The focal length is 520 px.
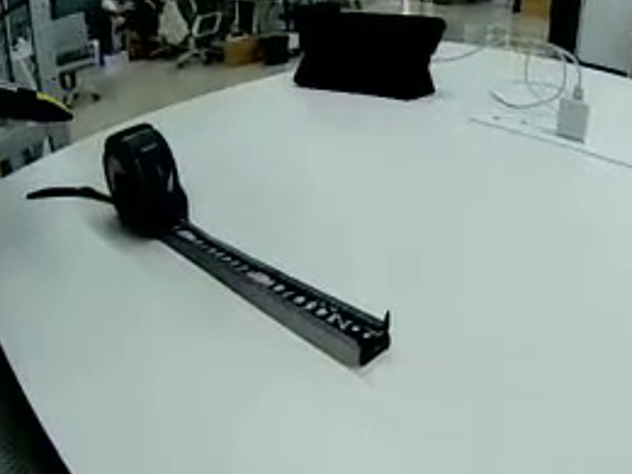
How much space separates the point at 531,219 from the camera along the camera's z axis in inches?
15.83

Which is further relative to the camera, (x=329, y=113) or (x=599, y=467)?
(x=329, y=113)

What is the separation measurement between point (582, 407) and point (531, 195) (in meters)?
0.258

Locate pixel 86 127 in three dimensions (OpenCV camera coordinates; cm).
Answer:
(-167.0, -82.0, 342.3)

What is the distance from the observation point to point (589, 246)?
361mm

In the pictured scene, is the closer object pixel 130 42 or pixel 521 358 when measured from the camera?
pixel 521 358

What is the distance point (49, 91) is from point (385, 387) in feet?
3.779

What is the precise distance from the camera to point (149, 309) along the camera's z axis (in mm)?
335

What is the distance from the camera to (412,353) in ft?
0.908

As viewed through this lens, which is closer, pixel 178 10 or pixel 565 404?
pixel 565 404

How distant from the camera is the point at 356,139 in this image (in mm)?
593

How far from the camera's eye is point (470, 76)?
0.890 m

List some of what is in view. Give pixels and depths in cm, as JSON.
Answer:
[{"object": "case", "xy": [142, 178], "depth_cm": 40.3}]

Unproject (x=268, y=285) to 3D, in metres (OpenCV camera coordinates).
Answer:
(-0.030, 0.030, 0.327)

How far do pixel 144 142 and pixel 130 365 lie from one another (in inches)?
7.68

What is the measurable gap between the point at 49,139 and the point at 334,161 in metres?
0.876

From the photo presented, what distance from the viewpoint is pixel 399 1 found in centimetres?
550.4

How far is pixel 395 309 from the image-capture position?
31.2cm
